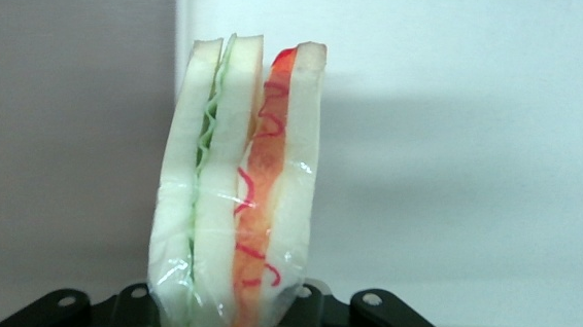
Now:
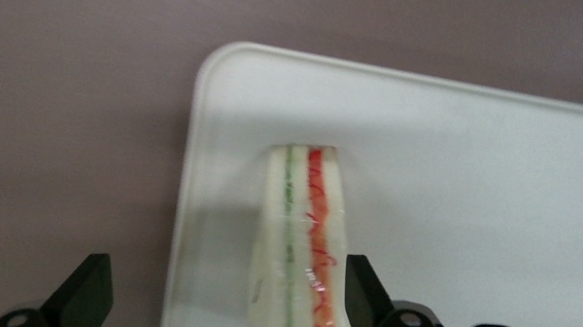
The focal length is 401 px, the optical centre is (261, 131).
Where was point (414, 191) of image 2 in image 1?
[461, 108]
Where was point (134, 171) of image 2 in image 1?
[121, 118]
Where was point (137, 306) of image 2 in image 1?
hidden
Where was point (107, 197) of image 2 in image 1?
[95, 153]
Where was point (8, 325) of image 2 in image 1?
on the gripper
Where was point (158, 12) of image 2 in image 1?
out of view
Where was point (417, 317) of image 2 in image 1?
on the gripper
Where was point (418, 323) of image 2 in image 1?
on the gripper
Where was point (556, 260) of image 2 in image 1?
out of view
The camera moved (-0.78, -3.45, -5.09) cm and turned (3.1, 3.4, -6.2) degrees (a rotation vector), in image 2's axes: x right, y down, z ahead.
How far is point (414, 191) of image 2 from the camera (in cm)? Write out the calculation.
In image 1: (461, 108)
Lens distortion: small
Corrected for the turn = (461, 108) rotated by (-3.1, -3.4, 6.2) degrees = (432, 150)
Disparity in y = 150 - 191 = -41 px
Pixels from centre = 150 - 131 = 19 px
Depth = (focal length * move down - pixels from centre * move ahead) / disparity = (401 * (-3.45) - 19 * (-5.09)) / (-41) = (-1383.45 - (-96.71)) / (-41) = -1286.74 / (-41) = 31.4 cm
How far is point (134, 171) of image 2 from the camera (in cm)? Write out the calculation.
In image 1: (121, 118)
Lens distortion: small
Corrected for the turn = (121, 118) rotated by (-3.1, -3.4, 6.2) degrees = (95, 123)
Disparity in y = 123 - 171 = -48 px
Pixels from centre = 123 - 131 = -8 px
Depth = (focal length * move down - pixels from centre * move ahead) / disparity = (401 * (-3.45) - (-8) * (-5.09)) / (-48) = (-1383.45 - 40.72) / (-48) = -1424.17 / (-48) = 29.7 cm
